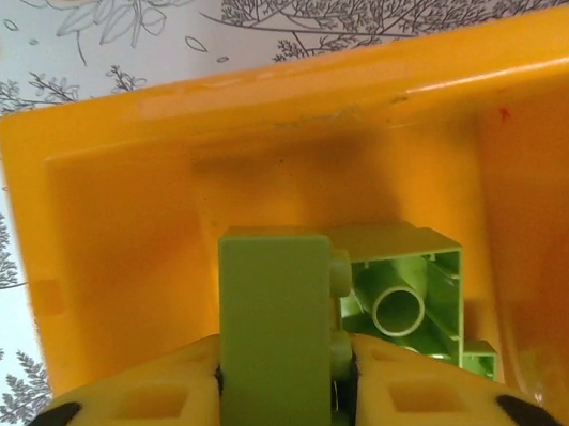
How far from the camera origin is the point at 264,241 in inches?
2.78

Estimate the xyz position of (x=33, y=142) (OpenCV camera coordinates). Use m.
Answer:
(-0.045, -0.013, 0.074)

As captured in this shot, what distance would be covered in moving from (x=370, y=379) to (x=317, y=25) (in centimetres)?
11.6

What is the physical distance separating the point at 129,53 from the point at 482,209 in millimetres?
136

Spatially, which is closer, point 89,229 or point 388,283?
point 89,229

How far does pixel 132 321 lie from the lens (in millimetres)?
96

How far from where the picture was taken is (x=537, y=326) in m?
0.122

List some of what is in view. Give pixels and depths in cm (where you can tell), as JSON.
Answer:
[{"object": "yellow bin", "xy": [148, 159]}, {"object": "green brick", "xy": [274, 309], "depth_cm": 7.1}]

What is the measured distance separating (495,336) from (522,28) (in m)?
0.114

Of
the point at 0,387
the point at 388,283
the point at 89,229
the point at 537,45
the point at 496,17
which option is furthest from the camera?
the point at 0,387

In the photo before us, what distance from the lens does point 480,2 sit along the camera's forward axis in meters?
0.134

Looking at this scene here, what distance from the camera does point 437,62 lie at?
0.065m

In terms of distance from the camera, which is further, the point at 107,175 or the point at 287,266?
the point at 107,175

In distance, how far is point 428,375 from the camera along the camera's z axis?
0.071m

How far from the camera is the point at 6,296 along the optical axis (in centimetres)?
16.7

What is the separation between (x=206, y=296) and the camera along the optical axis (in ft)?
0.484

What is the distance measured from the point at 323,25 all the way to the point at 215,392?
0.121m

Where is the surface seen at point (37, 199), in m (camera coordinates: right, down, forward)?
(-0.045, -0.003, 0.075)
